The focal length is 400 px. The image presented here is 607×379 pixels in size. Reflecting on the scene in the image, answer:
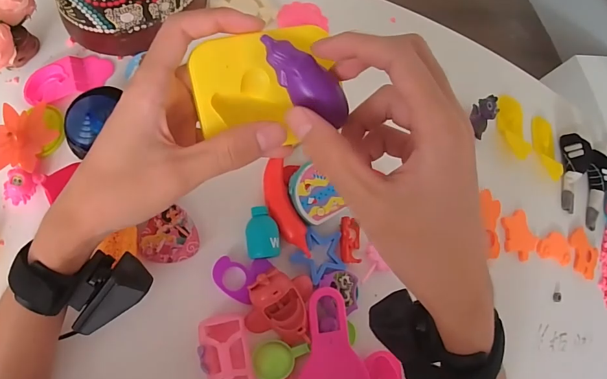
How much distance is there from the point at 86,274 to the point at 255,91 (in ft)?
0.518

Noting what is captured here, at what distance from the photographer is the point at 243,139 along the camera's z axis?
0.199 m

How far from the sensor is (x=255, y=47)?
0.204 m

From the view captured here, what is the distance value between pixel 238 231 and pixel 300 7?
9.60 inches

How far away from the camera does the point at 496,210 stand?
0.394m

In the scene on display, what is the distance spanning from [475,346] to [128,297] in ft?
0.717

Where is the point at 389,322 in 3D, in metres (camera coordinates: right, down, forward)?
(0.057, 0.081, 0.239)

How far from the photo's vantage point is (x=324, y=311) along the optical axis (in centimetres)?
32.0

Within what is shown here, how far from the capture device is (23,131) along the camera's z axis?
27.6 centimetres

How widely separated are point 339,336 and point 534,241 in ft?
0.861

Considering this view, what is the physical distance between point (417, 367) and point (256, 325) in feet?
0.436

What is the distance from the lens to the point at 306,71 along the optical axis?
0.202m

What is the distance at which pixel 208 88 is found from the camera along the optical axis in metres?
0.202

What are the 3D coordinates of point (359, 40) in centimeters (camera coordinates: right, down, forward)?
(3.0, -7.1, 18.3)

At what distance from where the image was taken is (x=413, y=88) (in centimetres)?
17.3

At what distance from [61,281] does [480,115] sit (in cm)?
40.8

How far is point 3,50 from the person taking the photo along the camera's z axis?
252 mm

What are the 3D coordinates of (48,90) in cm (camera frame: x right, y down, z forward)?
(-22.3, -9.7, 30.1)
